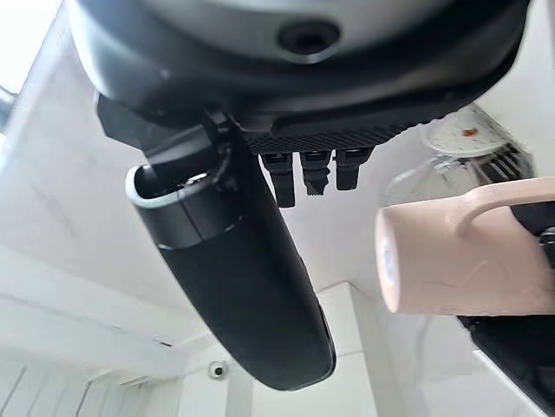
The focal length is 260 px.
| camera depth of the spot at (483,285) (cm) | 14.0 |
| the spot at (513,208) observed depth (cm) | 14.4 |
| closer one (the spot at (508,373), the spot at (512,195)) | spot at (512,195) |
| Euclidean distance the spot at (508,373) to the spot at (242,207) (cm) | 19.0 |
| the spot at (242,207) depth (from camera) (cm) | 6.1 |
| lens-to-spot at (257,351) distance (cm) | 8.1 |
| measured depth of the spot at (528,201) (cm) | 12.3 |
